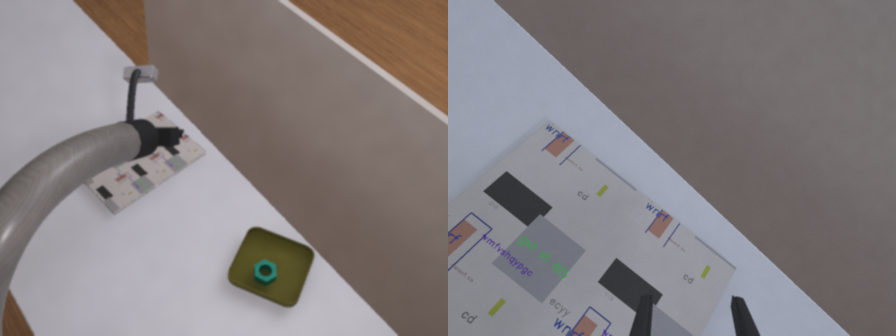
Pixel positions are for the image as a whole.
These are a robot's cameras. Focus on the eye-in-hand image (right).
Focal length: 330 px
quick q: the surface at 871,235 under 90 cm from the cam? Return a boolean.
true

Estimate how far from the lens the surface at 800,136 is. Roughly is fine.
approx. 60 cm

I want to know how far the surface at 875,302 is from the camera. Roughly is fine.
approx. 76 cm

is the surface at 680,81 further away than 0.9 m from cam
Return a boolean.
false

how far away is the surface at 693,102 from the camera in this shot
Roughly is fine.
approx. 72 cm

